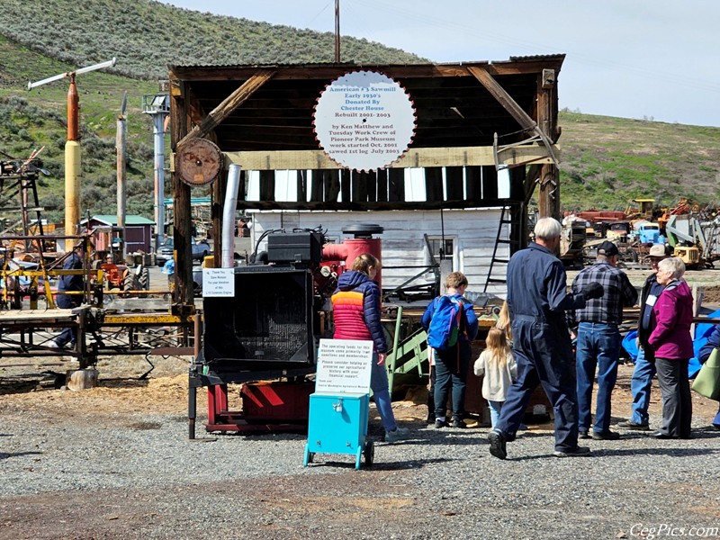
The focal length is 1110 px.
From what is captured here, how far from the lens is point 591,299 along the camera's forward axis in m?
9.68

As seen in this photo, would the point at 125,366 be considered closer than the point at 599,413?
No

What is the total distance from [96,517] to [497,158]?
9422 millimetres

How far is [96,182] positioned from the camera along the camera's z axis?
67125 millimetres

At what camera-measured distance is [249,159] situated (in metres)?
15.4

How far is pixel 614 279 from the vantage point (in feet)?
33.3

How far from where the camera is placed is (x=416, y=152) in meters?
15.5

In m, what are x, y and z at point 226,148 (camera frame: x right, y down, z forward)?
(-2.38, -2.16, 19.77)

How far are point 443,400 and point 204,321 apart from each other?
8.33ft

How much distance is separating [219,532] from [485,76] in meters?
9.99

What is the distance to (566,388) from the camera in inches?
349

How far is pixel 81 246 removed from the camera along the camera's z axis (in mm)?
16000

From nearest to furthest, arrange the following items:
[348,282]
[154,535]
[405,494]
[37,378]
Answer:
1. [154,535]
2. [405,494]
3. [348,282]
4. [37,378]

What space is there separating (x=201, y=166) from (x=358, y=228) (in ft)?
7.45

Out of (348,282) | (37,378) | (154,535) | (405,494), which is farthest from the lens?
(37,378)

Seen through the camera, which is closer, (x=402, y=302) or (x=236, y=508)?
(x=236, y=508)

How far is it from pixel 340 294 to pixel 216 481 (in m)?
2.38

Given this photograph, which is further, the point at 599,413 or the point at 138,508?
the point at 599,413

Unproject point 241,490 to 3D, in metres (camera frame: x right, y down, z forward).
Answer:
(-0.83, 1.54, 7.77)

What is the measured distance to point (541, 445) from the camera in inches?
382

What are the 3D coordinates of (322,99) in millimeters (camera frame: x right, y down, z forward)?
(-525, -2398, 15586)

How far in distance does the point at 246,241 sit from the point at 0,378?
3557 cm

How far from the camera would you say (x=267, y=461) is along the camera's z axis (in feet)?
30.1
